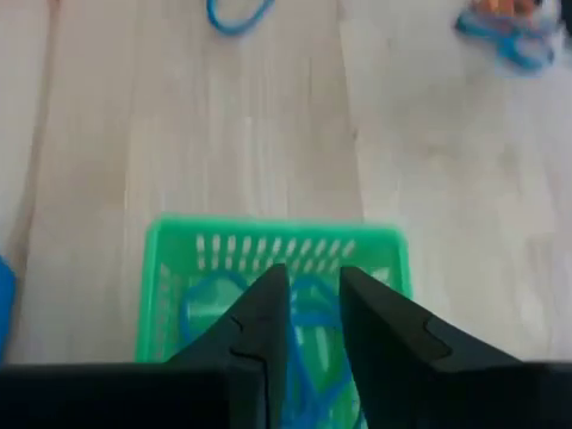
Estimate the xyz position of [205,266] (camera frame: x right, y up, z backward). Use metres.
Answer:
(-0.042, -0.027, -0.199)

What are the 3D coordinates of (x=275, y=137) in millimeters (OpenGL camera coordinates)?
(-6, 48, -244)

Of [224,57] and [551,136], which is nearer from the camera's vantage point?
[224,57]

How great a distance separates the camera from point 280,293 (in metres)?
0.085

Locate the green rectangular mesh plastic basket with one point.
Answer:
(252, 230)

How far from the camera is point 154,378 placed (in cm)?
3.4

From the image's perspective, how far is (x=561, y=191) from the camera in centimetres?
27.4

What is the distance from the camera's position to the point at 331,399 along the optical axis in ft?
0.646

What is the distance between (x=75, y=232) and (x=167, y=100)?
9.5 cm

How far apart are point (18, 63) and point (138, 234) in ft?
0.423

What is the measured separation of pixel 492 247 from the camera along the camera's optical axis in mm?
250

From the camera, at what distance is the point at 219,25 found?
0.261 meters

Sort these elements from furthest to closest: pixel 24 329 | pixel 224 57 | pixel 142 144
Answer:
pixel 224 57
pixel 142 144
pixel 24 329

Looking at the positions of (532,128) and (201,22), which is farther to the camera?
(532,128)

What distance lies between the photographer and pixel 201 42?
25.4 cm

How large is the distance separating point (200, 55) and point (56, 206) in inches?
5.09

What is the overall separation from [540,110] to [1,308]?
0.365 meters

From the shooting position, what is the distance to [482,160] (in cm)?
26.9
